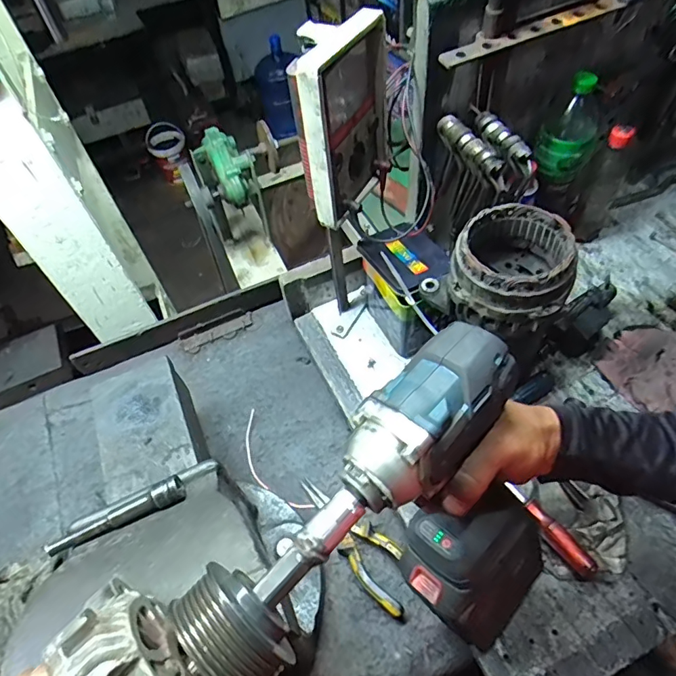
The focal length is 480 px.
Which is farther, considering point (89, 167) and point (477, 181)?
point (89, 167)

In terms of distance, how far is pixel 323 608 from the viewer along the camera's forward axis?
1.814 feet

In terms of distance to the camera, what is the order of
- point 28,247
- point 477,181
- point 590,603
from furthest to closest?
point 28,247 > point 477,181 > point 590,603

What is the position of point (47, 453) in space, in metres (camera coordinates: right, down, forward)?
(-0.435, 0.173, 0.722)

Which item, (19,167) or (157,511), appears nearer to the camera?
(157,511)

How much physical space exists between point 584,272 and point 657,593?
0.48 metres

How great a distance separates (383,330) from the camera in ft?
2.49

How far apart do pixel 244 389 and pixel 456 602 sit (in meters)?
0.47

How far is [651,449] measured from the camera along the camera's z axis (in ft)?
1.14

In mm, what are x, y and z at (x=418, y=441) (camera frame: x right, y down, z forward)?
(45, 58, 270)

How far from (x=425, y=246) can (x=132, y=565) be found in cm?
50.8

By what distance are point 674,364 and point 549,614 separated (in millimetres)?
351

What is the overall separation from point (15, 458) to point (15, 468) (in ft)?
0.06

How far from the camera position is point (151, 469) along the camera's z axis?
1.713 feet

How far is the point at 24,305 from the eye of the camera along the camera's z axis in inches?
52.11

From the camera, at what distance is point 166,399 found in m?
0.57

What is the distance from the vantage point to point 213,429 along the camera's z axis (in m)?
0.72

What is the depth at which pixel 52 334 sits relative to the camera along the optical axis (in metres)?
1.06

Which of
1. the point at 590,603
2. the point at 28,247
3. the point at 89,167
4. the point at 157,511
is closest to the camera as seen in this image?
the point at 157,511

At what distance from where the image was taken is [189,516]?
1.351 ft

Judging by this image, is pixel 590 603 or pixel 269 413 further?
pixel 269 413

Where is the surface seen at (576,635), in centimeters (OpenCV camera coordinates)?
(24.9, 31.0, 50.3)

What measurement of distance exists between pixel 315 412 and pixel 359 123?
1.322ft
